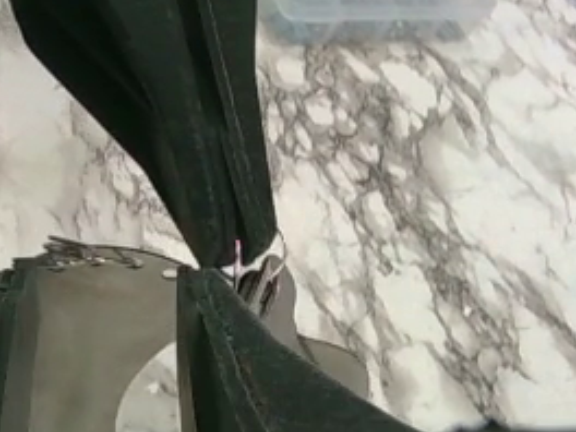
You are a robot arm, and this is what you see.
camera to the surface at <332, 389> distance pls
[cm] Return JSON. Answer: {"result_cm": 9.2}
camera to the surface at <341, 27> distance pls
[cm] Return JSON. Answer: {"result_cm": 66.8}
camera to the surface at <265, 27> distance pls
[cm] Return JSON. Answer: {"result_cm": 66.9}
